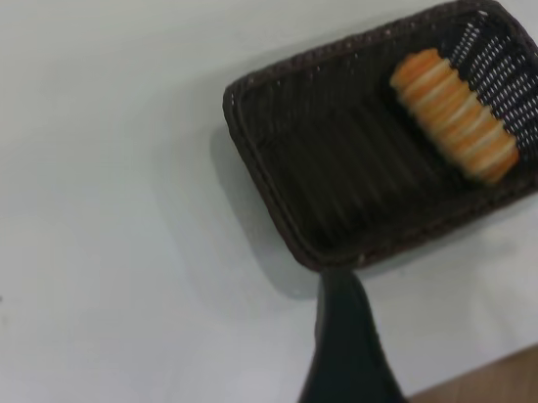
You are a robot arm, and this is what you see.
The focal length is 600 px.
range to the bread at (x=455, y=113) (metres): 0.575
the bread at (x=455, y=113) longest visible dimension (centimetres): 14.5
